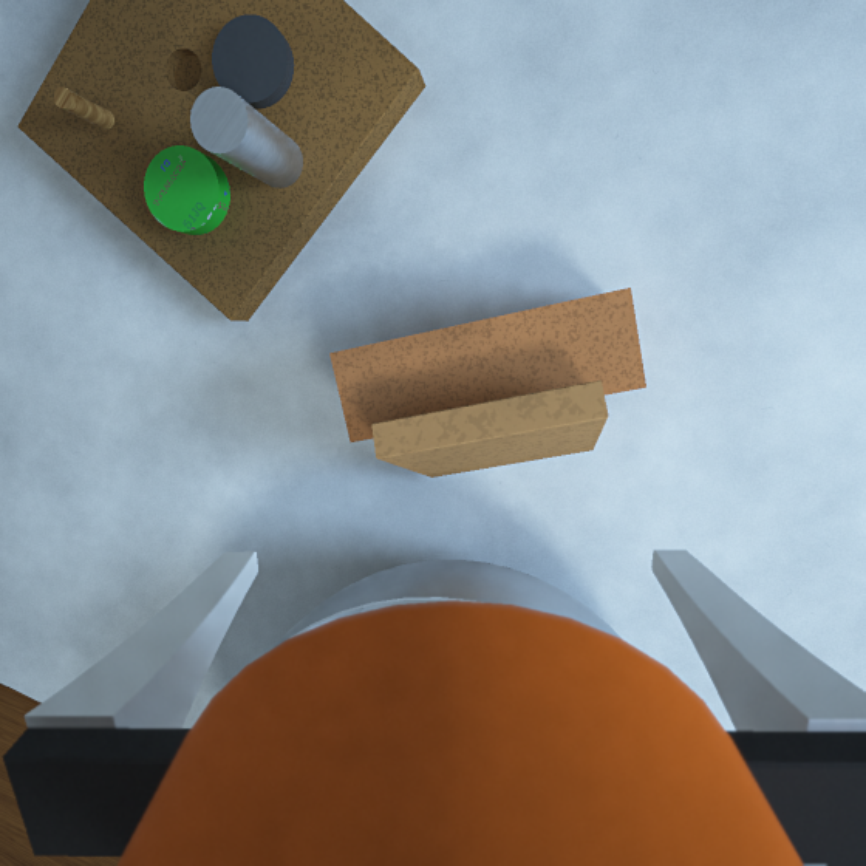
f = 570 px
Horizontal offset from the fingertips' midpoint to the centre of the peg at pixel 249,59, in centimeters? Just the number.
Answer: 21
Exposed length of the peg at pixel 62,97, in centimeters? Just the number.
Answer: 3
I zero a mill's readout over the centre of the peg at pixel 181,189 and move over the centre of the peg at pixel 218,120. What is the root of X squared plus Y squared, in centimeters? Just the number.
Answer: 5
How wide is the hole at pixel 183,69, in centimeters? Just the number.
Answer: 2
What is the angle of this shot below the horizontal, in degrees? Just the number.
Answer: 77
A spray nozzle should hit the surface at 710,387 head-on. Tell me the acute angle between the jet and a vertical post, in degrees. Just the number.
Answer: 0
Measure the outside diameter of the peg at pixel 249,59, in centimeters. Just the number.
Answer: 4
